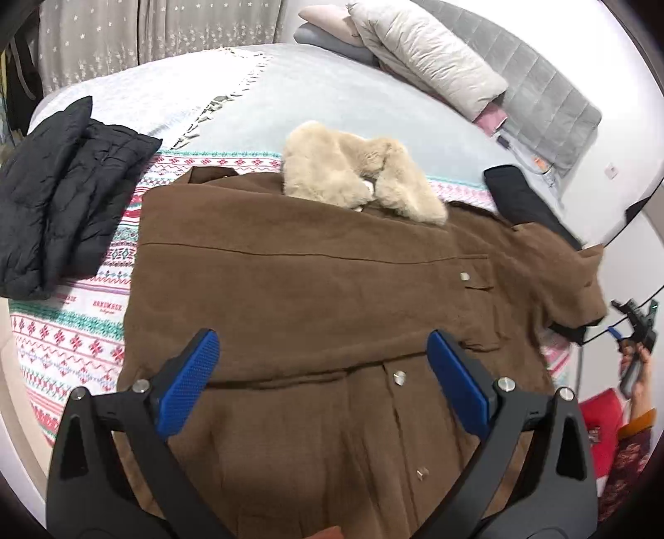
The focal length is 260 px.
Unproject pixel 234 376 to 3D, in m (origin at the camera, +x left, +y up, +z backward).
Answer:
(0.070, -0.087, -0.180)

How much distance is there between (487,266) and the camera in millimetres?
324

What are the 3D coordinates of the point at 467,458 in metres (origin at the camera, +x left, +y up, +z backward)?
(-0.149, -0.199, -0.177)

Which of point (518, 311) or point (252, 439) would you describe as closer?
point (252, 439)

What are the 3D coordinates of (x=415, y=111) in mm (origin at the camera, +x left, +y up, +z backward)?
(-315, 532, -719)

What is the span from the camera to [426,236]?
0.320 meters

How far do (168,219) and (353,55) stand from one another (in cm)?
132.9

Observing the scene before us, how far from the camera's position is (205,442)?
0.144 meters

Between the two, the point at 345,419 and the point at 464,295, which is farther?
the point at 464,295

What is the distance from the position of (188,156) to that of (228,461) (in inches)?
15.92

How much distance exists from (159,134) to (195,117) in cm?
8.5

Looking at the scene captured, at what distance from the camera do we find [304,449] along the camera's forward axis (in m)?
0.166

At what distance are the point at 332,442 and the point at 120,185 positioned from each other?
0.372 meters

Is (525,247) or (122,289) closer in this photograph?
(122,289)

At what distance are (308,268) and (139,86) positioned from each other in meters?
0.783

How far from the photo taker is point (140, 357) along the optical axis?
158mm

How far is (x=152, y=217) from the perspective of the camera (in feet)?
0.707

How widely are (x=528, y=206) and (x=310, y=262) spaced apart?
521 mm

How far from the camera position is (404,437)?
0.615 feet

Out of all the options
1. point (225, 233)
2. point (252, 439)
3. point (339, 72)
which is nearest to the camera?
point (252, 439)

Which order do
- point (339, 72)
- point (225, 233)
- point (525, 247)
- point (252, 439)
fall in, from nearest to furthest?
1. point (252, 439)
2. point (225, 233)
3. point (525, 247)
4. point (339, 72)

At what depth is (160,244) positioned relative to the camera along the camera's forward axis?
20.7cm

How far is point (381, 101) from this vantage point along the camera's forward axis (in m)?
0.681
